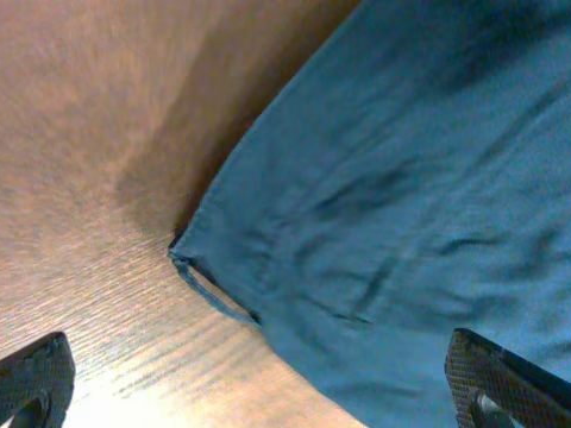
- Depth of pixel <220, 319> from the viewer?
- Pixel <220, 319> lies at roughly 18.7cm from the camera.
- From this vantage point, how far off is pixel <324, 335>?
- The picture puts pixel <324, 335> at a depth of 20.2cm.
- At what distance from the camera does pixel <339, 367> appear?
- Pixel <339, 367> is at a depth of 20.9cm.
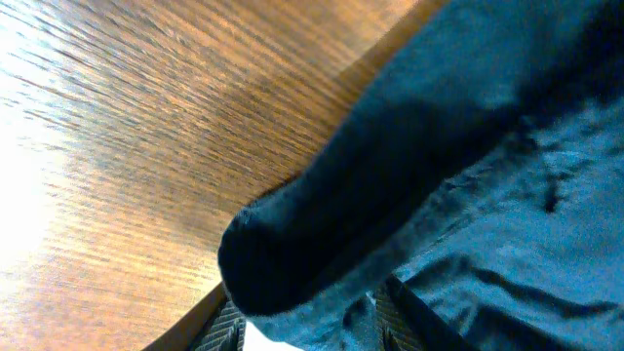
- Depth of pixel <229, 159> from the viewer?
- Pixel <229, 159> lies at roughly 7.9cm from the camera.
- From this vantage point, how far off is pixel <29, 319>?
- The picture puts pixel <29, 319> at a depth of 10.3cm.
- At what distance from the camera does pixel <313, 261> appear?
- Pixel <313, 261> is at a depth of 9.0cm.
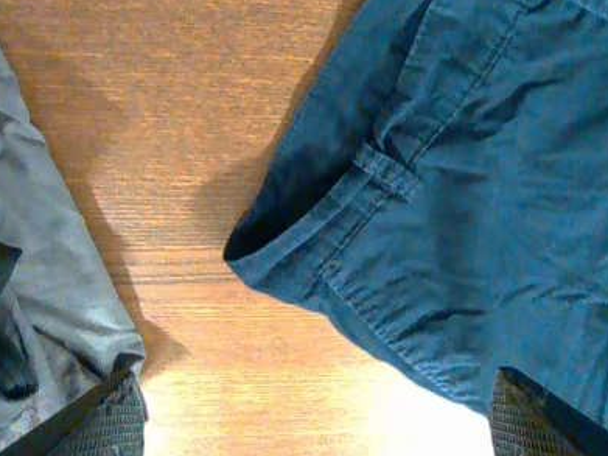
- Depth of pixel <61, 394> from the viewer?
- Pixel <61, 394> lies at roughly 26.2cm from the camera.
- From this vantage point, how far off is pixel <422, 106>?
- The picture puts pixel <422, 106> at a depth of 23.7cm.
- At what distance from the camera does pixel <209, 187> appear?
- Pixel <209, 187> is at a depth of 26.0cm.
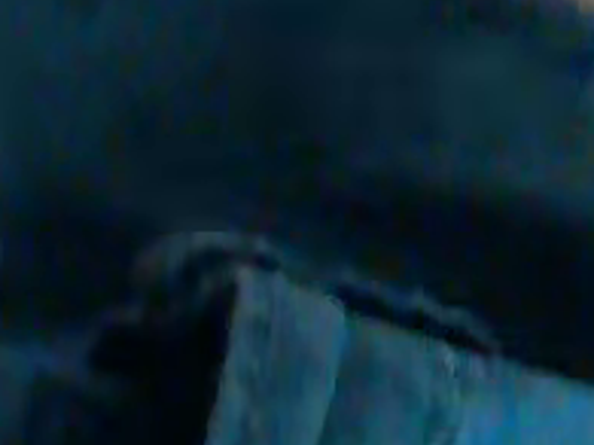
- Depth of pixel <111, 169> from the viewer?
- Pixel <111, 169> lies at roughly 29.1cm from the camera.
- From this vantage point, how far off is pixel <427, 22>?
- The picture puts pixel <427, 22> at a depth of 36.1cm.
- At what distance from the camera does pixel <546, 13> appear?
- Pixel <546, 13> is at a depth of 38.8cm.
